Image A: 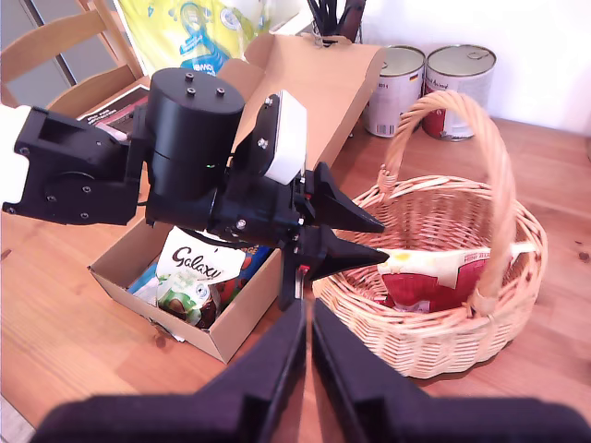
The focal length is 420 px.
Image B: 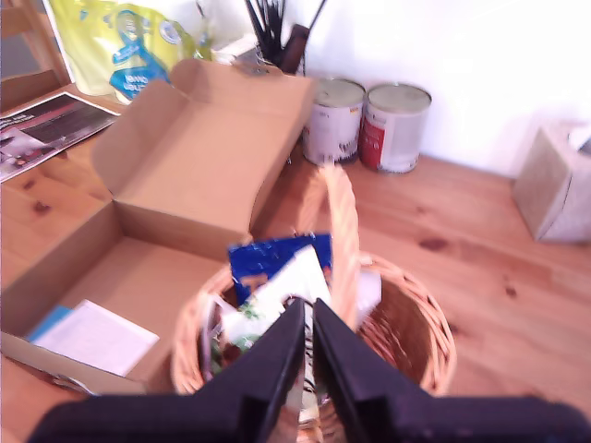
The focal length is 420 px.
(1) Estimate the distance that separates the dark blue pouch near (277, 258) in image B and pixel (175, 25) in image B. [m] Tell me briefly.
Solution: 0.531 metres
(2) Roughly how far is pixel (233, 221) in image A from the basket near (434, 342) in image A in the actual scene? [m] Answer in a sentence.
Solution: The distance is about 0.195 metres.
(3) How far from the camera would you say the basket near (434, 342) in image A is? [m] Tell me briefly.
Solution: 0.351 metres, roughly.
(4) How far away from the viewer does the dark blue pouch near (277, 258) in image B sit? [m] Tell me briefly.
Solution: Approximately 0.352 metres.
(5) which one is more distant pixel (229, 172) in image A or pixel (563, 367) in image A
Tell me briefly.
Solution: Pixel (563, 367) in image A, I'd say.
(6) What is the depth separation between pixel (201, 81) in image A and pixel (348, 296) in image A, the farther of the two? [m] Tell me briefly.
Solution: Estimated 0.073 metres.
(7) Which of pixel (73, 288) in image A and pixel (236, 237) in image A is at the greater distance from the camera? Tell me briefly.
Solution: Pixel (73, 288) in image A, by depth.
